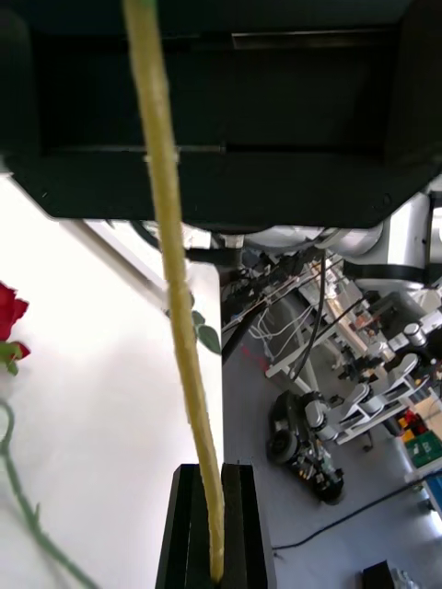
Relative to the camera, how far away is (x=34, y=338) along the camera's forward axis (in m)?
0.396

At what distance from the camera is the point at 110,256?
2.105ft

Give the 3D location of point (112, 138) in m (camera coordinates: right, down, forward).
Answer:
(-0.028, -0.042, 0.095)

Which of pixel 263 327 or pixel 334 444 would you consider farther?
pixel 263 327

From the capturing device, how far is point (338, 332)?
268.4cm

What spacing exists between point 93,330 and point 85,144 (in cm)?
41.6

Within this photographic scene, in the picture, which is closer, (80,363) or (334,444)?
(80,363)

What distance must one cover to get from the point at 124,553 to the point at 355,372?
2.066m

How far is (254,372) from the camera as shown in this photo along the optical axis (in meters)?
2.738

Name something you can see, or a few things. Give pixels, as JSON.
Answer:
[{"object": "stem", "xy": [176, 277]}]

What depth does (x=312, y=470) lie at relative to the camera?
7.140 ft

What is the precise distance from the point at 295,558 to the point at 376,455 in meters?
2.387

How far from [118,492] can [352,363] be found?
2.057m

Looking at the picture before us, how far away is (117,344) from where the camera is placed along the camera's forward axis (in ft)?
1.647

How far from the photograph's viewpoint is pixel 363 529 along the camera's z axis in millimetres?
2429

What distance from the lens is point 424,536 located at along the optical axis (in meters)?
3.254

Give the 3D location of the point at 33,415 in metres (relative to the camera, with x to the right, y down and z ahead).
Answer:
(-0.175, 0.114, 0.338)

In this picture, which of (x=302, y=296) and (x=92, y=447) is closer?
(x=92, y=447)
